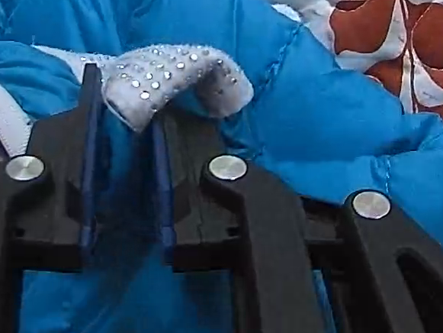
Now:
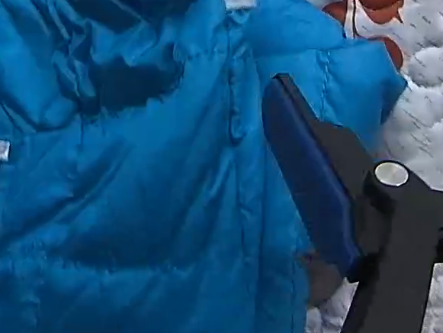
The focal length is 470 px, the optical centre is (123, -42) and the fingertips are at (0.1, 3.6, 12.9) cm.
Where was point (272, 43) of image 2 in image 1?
[310, 143]
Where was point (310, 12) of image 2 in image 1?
[357, 85]
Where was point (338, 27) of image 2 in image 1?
[396, 103]
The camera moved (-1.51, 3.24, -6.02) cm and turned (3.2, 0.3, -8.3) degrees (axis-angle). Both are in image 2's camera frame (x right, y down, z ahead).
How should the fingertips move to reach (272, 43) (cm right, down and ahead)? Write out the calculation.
Match in image 1: (310, 143)
Lens distortion: too large to triangulate
Depth ≈ 16.9 cm
Right of the camera ≈ 5.6 cm
Down from the camera ≈ 3.2 cm
From the fingertips = (right, down, depth) − fingertips = (5.6, 3.2, 16.9) − (0.1, 3.6, 12.9) = (5.5, -0.4, 4.0) cm
Between the fingers? no
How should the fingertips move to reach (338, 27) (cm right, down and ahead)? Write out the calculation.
Match in image 1: (396, 103)
Lens distortion: too large to triangulate
Depth ≈ 16.9 cm
Right of the camera ≈ 8.5 cm
Down from the camera ≈ 2.7 cm
From the fingertips = (right, down, depth) − fingertips = (8.5, 2.7, 16.9) − (0.1, 3.6, 12.9) = (8.4, -0.9, 4.0) cm
Between the fingers? no
